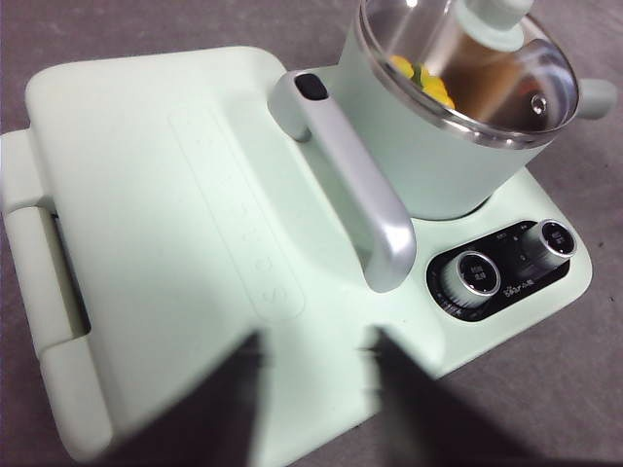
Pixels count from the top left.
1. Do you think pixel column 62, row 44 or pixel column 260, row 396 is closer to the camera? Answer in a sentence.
That's pixel column 260, row 396.
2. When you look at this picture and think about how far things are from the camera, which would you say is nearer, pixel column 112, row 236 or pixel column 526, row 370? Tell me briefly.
Pixel column 112, row 236, it seems.
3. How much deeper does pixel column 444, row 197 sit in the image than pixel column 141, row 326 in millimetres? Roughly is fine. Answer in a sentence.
It's 100 mm farther away.
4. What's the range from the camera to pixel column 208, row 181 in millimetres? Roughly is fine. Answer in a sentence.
I'd estimate 250 mm.
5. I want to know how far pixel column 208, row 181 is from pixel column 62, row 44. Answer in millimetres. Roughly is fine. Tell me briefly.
roughly 254 mm
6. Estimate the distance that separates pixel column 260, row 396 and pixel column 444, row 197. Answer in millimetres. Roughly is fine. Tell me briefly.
Somewhere around 245 mm.
